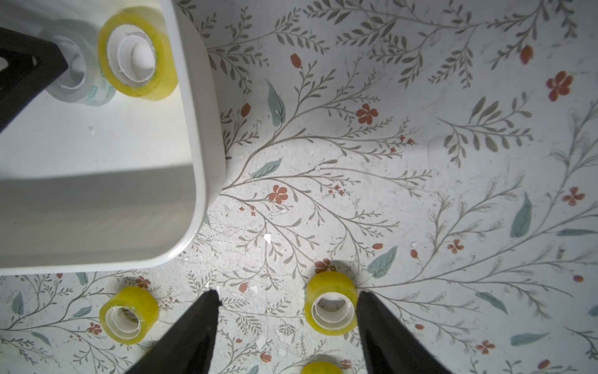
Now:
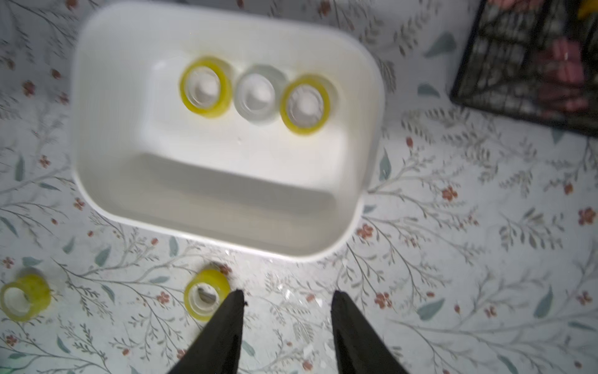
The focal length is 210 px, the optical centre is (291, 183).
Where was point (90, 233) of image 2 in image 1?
out of view
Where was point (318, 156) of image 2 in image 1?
[189, 119]
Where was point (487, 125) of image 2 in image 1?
out of view
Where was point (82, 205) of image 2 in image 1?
out of view
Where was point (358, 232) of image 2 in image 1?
[271, 198]
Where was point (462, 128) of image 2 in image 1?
[360, 15]
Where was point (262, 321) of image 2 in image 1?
hidden
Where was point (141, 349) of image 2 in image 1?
out of view
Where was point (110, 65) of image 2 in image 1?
out of view
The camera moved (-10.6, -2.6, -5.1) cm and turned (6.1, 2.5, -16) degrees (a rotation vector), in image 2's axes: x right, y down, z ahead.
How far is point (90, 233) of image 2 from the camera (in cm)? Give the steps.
In image 1: out of view, so can't triangulate
Estimated depth ≈ 26.0 cm
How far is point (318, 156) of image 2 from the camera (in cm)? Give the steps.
In image 1: (189, 119)
Lens distortion: small
Corrected for the turn = (189, 119) rotated by (-6.1, -2.5, 16) degrees = (200, 115)
Parallax in x = 200 − 318 = -118 px
Pixels from centre = 200 − 291 = -91 px
Depth = (focal length × move right − pixels from centre × move ahead) ÷ parallax = (210 × (-10.6) − (-91) × (-5.1)) ÷ (-118) = (-2226 − 464.1) ÷ (-118) = -2690.1 ÷ (-118) = 22.8 cm
